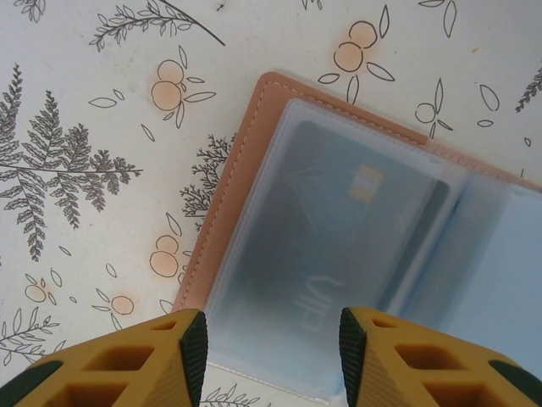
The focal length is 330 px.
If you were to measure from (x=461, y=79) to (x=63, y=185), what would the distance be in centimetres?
14.1

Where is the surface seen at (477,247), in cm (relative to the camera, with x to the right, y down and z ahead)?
(6.8, 1.5, 11.0)

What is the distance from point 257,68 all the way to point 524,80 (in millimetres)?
87

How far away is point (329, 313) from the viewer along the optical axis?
11.6cm

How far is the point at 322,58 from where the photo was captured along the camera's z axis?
0.108m

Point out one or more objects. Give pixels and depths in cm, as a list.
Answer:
- floral-patterned worktop [85, 102]: 11.3 cm
- dark grey-blue plastic credit card [330, 246]: 11.2 cm

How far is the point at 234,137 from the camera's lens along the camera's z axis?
0.373 ft

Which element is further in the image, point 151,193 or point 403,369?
point 151,193

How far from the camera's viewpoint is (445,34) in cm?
10.6

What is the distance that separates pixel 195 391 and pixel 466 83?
0.122 meters

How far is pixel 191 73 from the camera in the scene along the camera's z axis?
110 millimetres

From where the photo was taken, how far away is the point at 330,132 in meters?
0.106

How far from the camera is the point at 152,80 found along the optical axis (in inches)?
4.38

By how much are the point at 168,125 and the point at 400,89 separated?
0.079 meters

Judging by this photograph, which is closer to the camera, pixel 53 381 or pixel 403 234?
pixel 53 381

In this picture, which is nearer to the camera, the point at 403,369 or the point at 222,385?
the point at 403,369

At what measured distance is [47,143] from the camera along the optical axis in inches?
4.58

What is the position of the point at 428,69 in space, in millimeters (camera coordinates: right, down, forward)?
(51, -43, 108)
